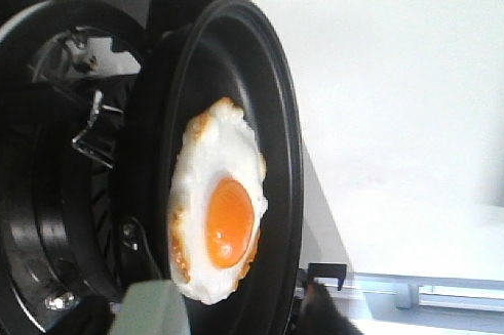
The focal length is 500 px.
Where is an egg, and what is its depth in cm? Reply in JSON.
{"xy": [217, 202], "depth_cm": 22.4}
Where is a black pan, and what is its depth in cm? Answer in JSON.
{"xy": [229, 53], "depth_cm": 23.4}
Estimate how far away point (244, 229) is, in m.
0.24
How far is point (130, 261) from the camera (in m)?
0.16
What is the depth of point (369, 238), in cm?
95.9
